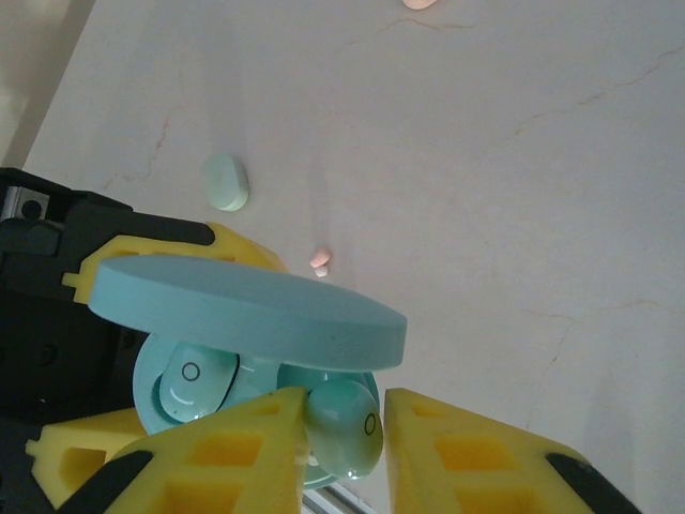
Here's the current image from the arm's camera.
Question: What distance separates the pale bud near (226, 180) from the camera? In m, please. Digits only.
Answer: 0.419

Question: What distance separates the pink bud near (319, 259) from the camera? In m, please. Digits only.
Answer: 0.394

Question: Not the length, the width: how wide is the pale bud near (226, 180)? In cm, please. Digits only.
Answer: 4.2

